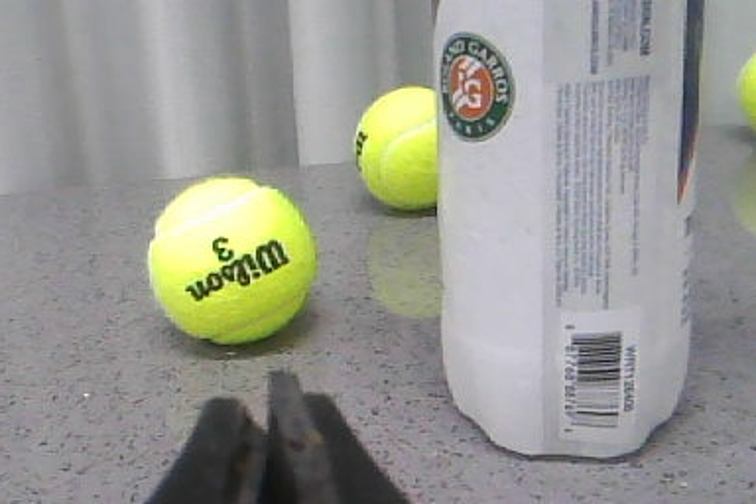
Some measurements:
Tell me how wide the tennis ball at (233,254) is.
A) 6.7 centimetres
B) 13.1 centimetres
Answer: A
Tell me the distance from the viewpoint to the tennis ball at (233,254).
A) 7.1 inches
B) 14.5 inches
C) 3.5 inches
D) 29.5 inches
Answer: B
